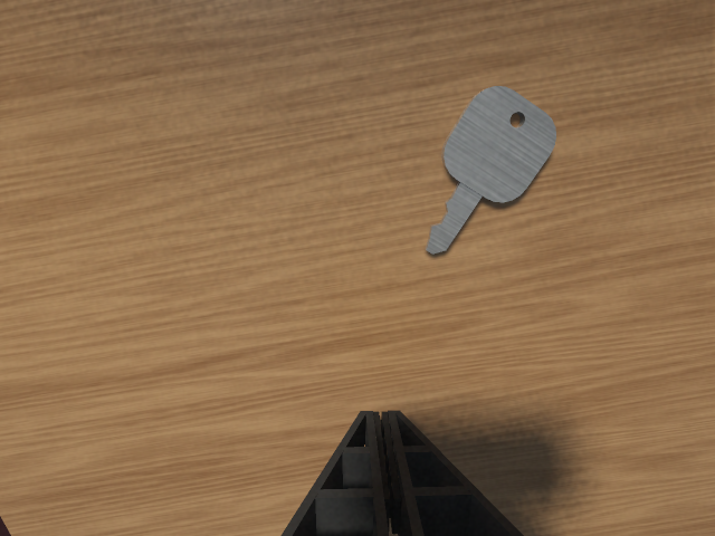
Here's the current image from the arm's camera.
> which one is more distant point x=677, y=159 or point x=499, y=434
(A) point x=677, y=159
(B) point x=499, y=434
B
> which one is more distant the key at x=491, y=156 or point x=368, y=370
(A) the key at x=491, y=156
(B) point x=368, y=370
B
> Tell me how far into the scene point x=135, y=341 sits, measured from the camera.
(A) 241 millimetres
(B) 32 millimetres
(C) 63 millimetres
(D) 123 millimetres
D
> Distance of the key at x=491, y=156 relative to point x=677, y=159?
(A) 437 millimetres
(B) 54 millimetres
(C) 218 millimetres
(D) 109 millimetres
B
